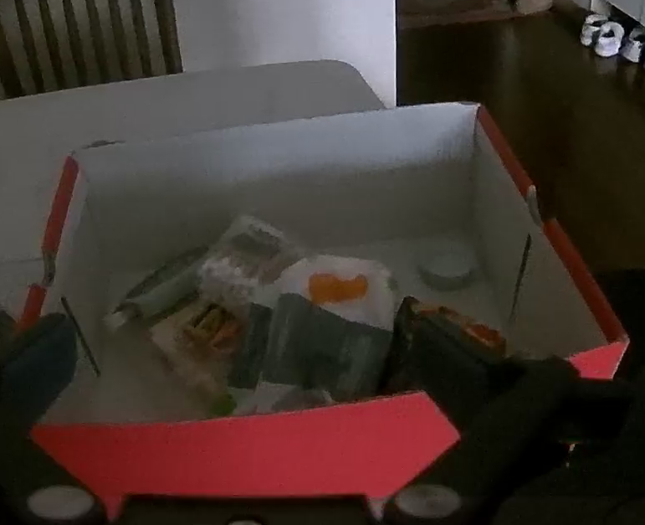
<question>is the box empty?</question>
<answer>No, it has items in it.</answer>
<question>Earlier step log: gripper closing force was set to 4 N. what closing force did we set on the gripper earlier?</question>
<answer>The gripper closing force was set to 4 N.</answer>
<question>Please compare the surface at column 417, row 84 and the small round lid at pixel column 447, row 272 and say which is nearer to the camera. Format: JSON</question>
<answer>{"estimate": "small round lid at pixel column 447, row 272"}</answer>
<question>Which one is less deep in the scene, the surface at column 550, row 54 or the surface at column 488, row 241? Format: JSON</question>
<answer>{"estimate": "surface at column 488, row 241"}</answer>
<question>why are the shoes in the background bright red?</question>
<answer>The shoes in the background are actually white.</answer>
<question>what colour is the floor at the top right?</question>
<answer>The floor there is dark brown.</answer>
